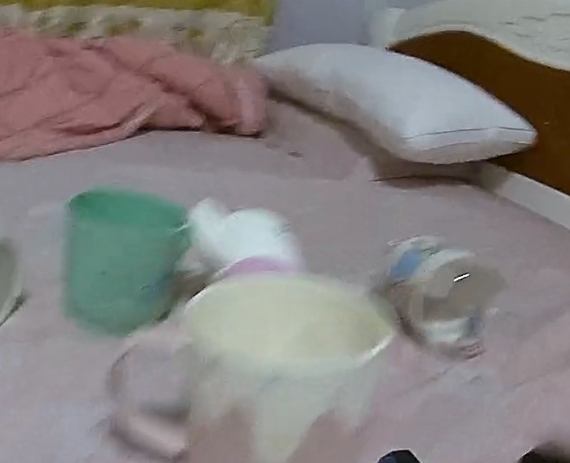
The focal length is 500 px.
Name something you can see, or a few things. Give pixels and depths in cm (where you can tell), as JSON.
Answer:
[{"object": "green cup", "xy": [121, 261], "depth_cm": 31.7}, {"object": "clear glass cup", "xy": [438, 284]}, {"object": "white-and-pink mug", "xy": [246, 243], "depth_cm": 35.6}]

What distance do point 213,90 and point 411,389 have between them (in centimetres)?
98.9

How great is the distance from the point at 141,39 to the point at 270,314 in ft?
3.72

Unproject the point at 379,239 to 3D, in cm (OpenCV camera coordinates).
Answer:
(12.3, 0.8, 64.7)

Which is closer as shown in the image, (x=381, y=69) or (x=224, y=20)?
(x=381, y=69)

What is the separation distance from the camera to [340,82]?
1.05 meters

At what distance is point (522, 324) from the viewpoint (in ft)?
1.53

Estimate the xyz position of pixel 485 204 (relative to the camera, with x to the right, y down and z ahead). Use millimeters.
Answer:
(420, -66, 988)

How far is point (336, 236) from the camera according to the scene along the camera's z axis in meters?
0.63

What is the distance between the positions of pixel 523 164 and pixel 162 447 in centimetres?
112.5

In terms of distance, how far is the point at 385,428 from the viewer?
0.28 meters

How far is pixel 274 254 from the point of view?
0.35 m

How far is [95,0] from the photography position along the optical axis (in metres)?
1.15

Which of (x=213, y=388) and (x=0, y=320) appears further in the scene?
(x=0, y=320)

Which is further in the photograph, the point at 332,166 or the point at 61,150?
the point at 332,166

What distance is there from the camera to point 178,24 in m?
1.25

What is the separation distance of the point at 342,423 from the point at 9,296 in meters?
0.27

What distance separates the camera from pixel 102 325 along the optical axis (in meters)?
0.33
